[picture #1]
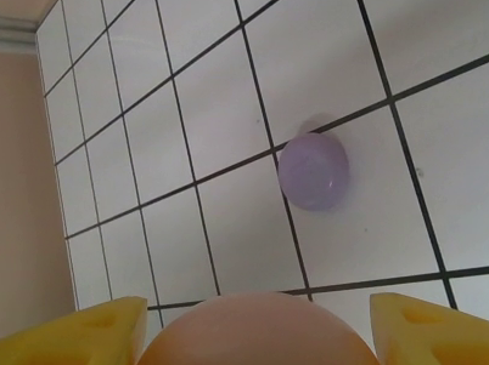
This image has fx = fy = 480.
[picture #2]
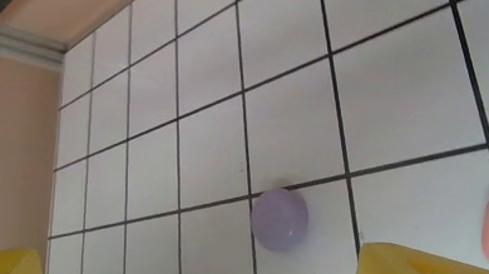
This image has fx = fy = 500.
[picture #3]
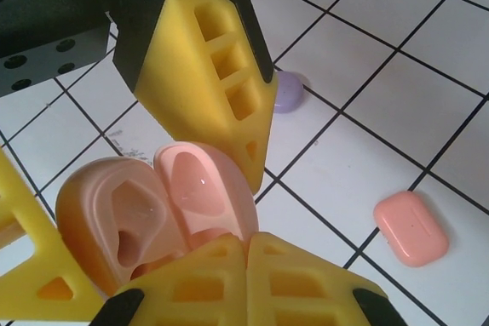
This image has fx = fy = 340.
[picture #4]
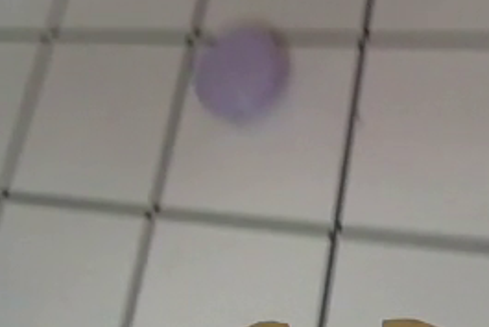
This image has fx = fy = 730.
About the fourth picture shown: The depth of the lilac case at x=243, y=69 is 37.4 cm.
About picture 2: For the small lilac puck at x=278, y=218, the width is 4.8 cm.
